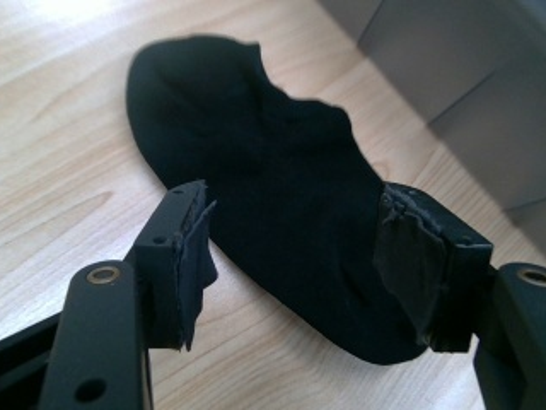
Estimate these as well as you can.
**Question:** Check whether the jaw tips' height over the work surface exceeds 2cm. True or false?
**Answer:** true

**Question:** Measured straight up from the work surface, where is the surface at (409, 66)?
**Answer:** Its height is 1.9cm.

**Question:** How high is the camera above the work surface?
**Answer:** The camera is at 15.7cm.

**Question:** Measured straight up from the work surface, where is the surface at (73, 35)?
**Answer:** Its height is 0.0cm.

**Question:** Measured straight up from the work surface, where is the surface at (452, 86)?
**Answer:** It's 3.0cm up.

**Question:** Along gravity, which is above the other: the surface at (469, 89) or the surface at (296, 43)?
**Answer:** It's the surface at (469, 89).

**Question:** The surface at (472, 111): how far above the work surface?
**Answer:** Its height is 2.8cm.

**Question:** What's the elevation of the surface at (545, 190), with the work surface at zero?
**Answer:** It's 2.8cm up.

